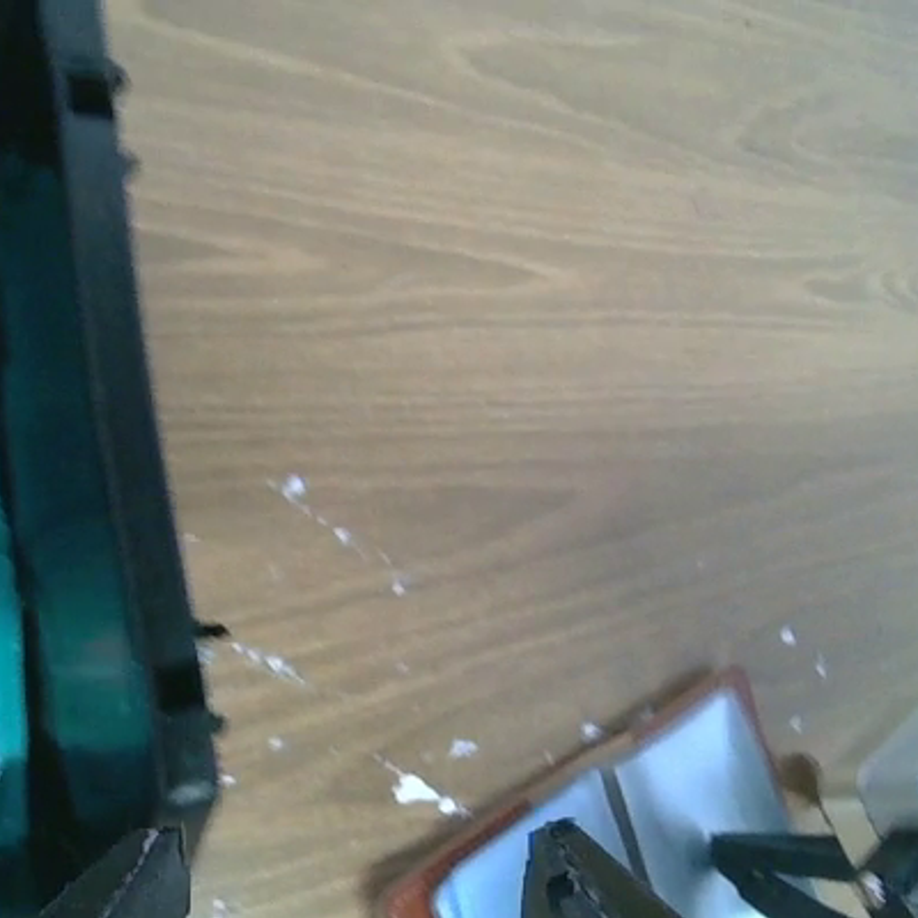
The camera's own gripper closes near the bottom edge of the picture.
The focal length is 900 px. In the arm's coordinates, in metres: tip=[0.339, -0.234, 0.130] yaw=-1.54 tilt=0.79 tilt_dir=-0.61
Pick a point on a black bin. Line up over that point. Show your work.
Black bin: at (111, 460)
Going straight down, the gripper lands at: (198, 836)
Gap right in the image ≈ -0.016 m
Gap up in the image ≈ 0.055 m
Image right, in the arm's axes = (cos(yaw), sin(yaw)) = (cos(-1.54), sin(-1.54)) = (0.031, -1.000)
Image up, in the arm's axes = (-sin(yaw), cos(yaw)) = (1.000, 0.031)
Move = gap right * image right + gap up * image up = -0.016 * (0.031, -1.000) + 0.055 * (1.000, 0.031) = (0.055, 0.018) m
Goal = tip + move = (0.339, -0.234) + (0.055, 0.018) = (0.394, -0.216) m
Length of the move = sqrt(0.055^2 + 0.018^2) = 0.058 m
Lined up already (within 0.02 m)? 0.058 >= 0.02, so no
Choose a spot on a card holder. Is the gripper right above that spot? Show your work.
Card holder: at (648, 827)
Going straight down, the gripper lands at: (198, 836)
Gap right in the image ≈ 0.170 m
Gap up in the image ≈ -0.018 m
Image right, in the arm's axes = (cos(yaw), sin(yaw)) = (cos(-1.54), sin(-1.54)) = (0.031, -1.000)
Image up, in the arm's axes = (-sin(yaw), cos(yaw)) = (1.000, 0.031)
Move = gap right * image right + gap up * image up = 0.170 * (0.031, -1.000) + (-0.018) * (1.000, 0.031) = (-0.013, -0.171) m
Goal = tip + move = (0.339, -0.234) + (-0.013, -0.171) = (0.326, -0.405) m
Length of the move = sqrt((-0.013)^2 + (-0.171)^2) = 0.171 m
Lined up (within 0.02 m)? 0.171 >= 0.02, so no
